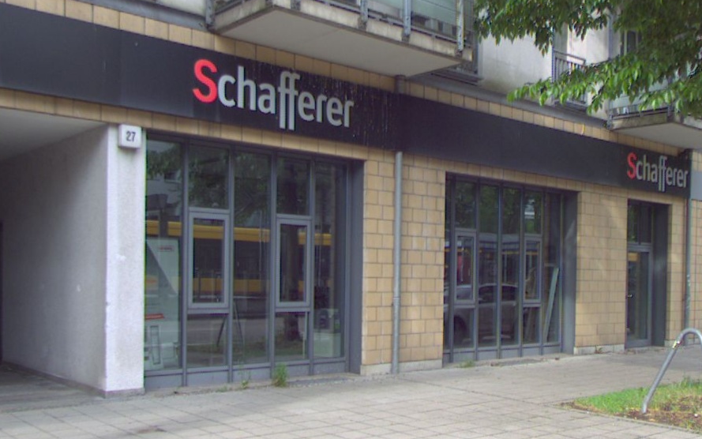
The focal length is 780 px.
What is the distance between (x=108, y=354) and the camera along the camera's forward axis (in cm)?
871

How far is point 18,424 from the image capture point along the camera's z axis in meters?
7.09

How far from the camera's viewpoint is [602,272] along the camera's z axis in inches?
588

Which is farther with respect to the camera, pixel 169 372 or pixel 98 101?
pixel 169 372

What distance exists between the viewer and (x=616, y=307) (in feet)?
50.0

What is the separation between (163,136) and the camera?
9540 mm

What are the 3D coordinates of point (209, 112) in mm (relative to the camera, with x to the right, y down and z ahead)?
(-1670, -1212, 9451)

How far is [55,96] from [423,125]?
210 inches

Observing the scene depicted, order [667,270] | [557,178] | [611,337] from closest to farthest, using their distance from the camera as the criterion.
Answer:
[557,178] < [611,337] < [667,270]

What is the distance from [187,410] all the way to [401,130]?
17.3 feet

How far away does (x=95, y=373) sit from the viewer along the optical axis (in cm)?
893

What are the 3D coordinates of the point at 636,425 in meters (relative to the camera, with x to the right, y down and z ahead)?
(2.88, 1.98, 7.71)

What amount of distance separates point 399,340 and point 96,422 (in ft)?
16.6

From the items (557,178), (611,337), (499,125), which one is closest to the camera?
(499,125)

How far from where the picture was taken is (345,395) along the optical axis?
912 cm

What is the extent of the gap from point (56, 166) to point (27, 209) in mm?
1204

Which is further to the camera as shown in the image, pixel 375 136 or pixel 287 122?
pixel 375 136

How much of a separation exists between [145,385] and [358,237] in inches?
145

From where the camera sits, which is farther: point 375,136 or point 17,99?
point 375,136

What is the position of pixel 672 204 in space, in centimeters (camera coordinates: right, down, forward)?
(687, -30, 1682)

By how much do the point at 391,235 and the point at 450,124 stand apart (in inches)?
77.8

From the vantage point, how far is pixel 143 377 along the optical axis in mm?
8943

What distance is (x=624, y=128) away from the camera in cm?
1535
